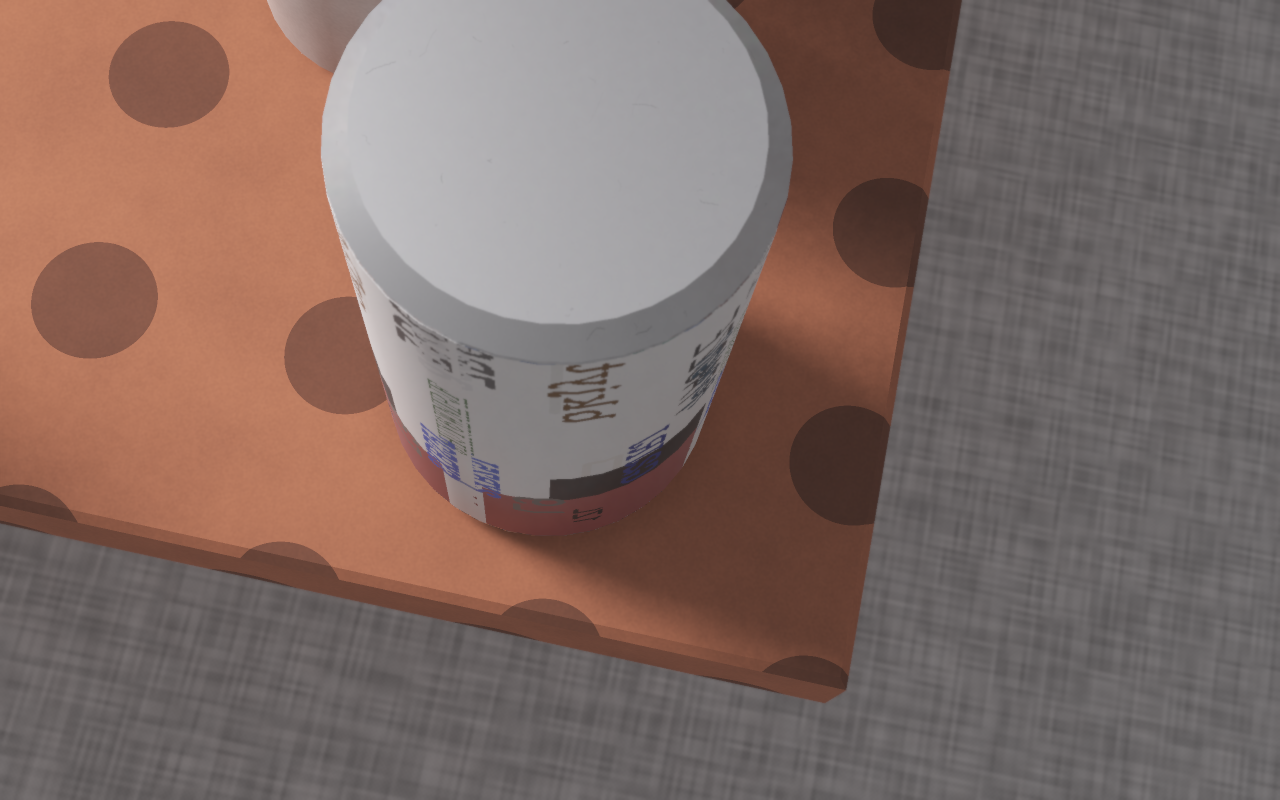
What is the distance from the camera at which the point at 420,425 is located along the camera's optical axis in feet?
0.91

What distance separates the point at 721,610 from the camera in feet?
1.07

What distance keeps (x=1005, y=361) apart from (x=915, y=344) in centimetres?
6.7

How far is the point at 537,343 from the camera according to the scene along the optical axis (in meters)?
0.21

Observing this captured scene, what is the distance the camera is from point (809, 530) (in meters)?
0.33

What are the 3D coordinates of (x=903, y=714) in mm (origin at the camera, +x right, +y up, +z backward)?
(180, -215, -1100)

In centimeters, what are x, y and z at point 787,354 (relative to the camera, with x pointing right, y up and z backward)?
(3.1, 1.0, -34.4)

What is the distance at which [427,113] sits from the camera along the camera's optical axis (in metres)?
0.22

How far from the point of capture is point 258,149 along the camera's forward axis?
0.35 meters

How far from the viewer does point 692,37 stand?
0.23 metres

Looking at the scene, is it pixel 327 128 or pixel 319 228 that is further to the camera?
pixel 319 228

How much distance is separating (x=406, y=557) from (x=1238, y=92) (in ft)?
3.59

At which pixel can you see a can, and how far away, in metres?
(554, 237), 0.217 metres

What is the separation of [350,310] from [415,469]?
0.123 ft

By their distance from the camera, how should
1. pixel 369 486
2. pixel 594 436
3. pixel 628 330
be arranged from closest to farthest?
pixel 628 330
pixel 594 436
pixel 369 486

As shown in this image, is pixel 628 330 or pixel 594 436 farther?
pixel 594 436

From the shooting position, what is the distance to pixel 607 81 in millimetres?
224

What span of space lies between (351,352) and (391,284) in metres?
0.12
